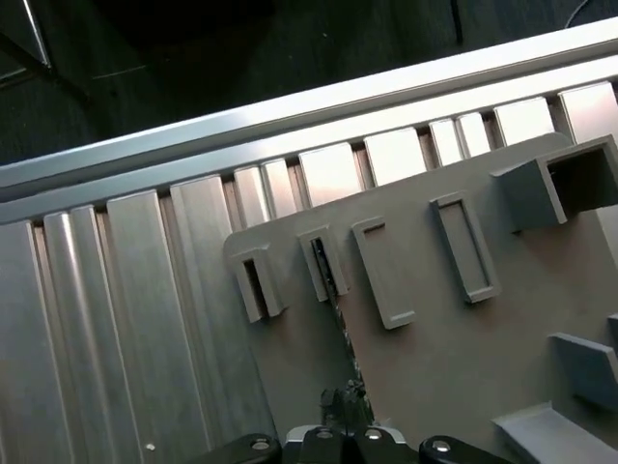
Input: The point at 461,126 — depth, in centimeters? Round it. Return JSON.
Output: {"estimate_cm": 22}
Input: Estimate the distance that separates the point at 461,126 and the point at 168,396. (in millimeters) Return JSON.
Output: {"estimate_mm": 232}
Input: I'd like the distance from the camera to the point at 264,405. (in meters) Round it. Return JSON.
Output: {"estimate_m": 0.22}
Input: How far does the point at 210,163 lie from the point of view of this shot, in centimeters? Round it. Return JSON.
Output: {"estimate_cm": 23}
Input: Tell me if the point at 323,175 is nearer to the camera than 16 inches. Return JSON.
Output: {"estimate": true}
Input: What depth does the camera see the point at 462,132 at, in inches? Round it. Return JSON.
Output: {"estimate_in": 9}
